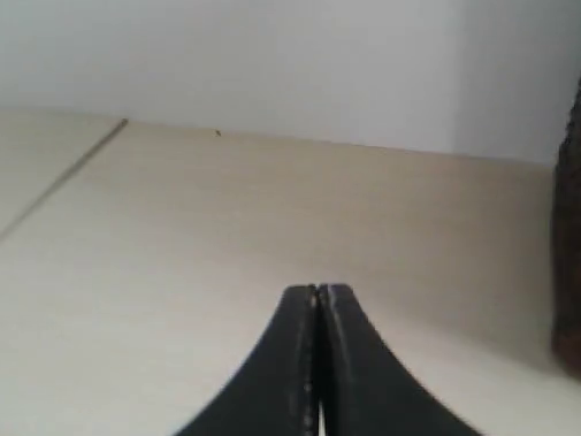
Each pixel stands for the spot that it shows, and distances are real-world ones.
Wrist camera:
[request] Determine the distance from the spot at (420, 415) to the spot at (170, 59).
[reply] About 0.616 m.
[request] Assess if the spot at (93, 190) is at a larger distance from the camera than the spot at (420, 415).
[reply] yep
[request] What distance is there between the spot at (433, 128) and the spot at (93, 190)?
[reply] Just about 0.363 m.
[request] Has the spot at (167, 61) got more than 0.4 m of space between it and the camera?
[reply] yep
